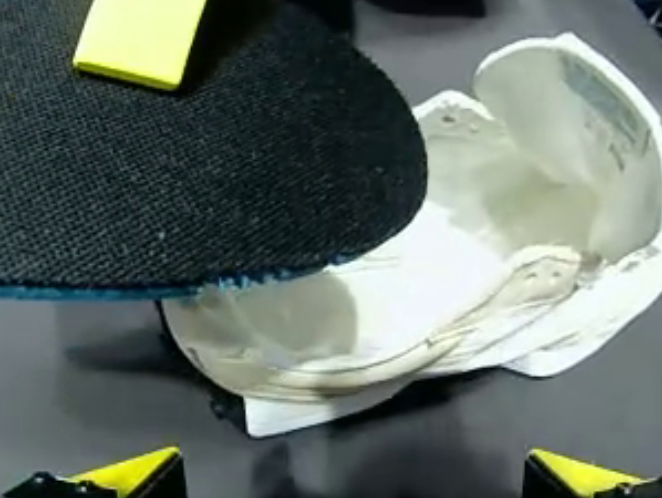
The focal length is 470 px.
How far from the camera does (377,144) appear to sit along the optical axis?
0.108 metres

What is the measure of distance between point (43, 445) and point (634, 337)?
13.82 inches

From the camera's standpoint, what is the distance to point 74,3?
75 millimetres

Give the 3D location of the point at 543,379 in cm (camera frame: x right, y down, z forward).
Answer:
(11.2, 6.8, 22.3)

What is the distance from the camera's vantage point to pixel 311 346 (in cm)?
15.1

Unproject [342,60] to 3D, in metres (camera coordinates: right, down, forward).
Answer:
(0.002, -0.049, 0.115)

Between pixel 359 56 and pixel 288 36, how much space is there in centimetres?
2.2

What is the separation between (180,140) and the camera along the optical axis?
0.261 ft

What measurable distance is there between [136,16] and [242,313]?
3.66 inches

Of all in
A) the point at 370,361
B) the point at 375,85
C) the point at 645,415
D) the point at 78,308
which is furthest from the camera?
the point at 78,308

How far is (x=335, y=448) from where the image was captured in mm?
214

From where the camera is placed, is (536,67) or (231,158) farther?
(536,67)

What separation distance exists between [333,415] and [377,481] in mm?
40

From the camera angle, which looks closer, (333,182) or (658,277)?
(333,182)

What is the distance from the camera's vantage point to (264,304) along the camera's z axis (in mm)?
149

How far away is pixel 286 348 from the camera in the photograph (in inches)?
5.79

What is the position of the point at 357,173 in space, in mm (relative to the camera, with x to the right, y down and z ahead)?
(6, -16, 101)

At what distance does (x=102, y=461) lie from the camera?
212 mm

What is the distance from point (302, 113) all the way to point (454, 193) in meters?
0.135

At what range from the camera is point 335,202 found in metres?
0.094

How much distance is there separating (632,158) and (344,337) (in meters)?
0.108

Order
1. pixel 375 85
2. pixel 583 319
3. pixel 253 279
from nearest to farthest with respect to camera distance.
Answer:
pixel 253 279, pixel 375 85, pixel 583 319

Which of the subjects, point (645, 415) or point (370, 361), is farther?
point (645, 415)
